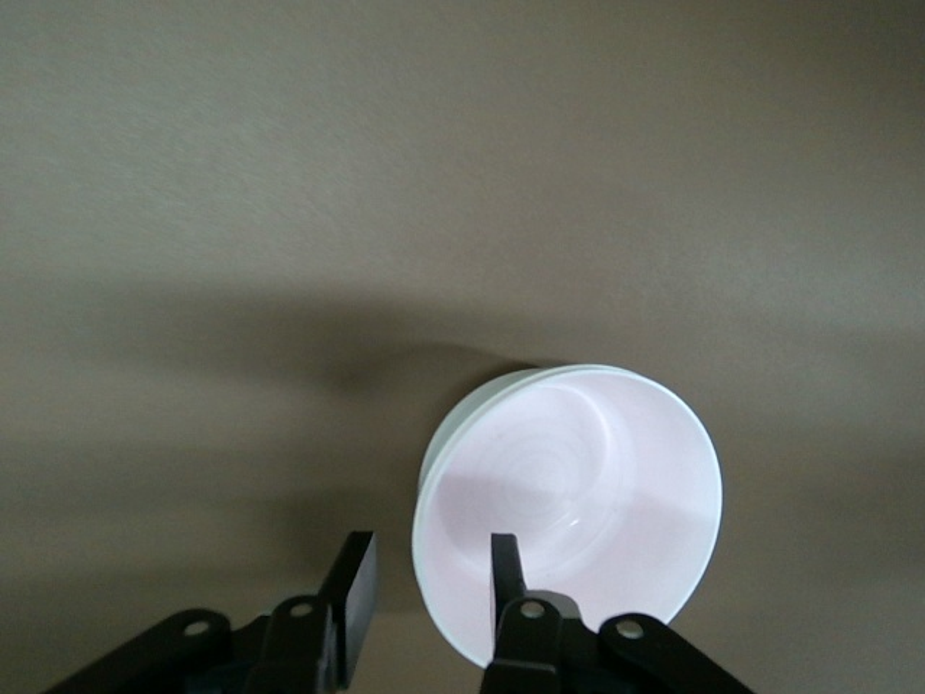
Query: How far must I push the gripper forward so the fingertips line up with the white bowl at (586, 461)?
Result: about 0.078 m
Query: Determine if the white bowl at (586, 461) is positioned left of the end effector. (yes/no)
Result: no
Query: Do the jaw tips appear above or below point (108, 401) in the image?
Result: below
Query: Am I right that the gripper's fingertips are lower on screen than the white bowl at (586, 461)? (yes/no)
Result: yes
